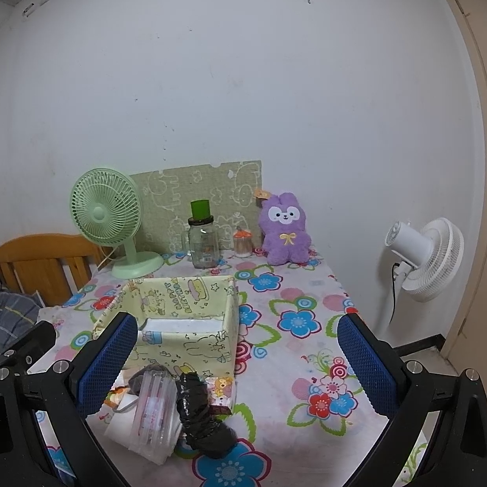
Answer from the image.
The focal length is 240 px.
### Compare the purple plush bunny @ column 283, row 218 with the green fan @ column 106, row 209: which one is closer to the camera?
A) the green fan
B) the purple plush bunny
A

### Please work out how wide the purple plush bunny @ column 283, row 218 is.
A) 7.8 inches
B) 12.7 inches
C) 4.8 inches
C

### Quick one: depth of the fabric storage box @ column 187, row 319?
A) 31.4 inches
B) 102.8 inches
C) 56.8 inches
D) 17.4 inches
D

